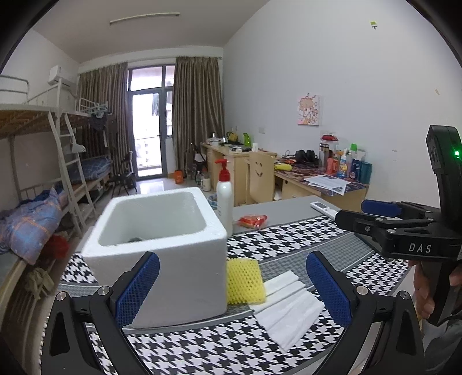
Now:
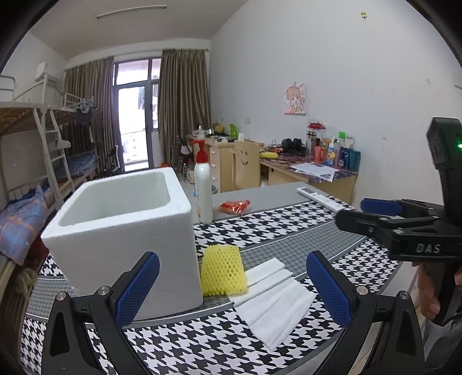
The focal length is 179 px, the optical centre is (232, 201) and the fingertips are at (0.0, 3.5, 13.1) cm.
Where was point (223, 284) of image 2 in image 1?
[244, 294]
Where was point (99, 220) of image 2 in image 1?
[139, 243]
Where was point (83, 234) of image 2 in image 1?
[126, 256]
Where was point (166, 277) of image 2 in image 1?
[195, 289]
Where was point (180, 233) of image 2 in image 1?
[215, 255]
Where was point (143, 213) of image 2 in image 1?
[181, 238]
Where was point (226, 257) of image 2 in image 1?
[247, 269]
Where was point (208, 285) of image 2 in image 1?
[231, 294]
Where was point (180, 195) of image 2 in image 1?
[213, 219]
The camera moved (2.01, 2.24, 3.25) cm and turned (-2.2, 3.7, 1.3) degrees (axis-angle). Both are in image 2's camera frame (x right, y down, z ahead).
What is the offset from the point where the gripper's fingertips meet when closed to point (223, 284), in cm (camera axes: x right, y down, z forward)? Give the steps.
In image 1: (244, 294)
Lens distortion: too large to triangulate
Depth by eye ≈ 24.8 cm
Right of the camera ≈ -1.4 cm
Down from the camera ≈ 12.6 cm
Offset = (right, down, depth) - fingertips = (-1.4, 12.6, 24.8) - (0.0, 3.5, 13.1) = (-1.4, 9.1, 11.7) cm
Would closing now pinch that exact spot? no
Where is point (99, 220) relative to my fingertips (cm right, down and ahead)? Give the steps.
In image 1: (139, 243)
Lens distortion: too large to triangulate
Depth by eye ≈ 13.3 cm
Right of the camera ≈ -12.6 cm
Down from the camera ≈ 1.8 cm
Offset = (right, down, depth) - fingertips = (-12.6, 1.8, 13.3) - (0.0, 3.5, 13.1) = (-12.6, -1.7, 0.2) cm
Would closing now pinch that exact spot? no
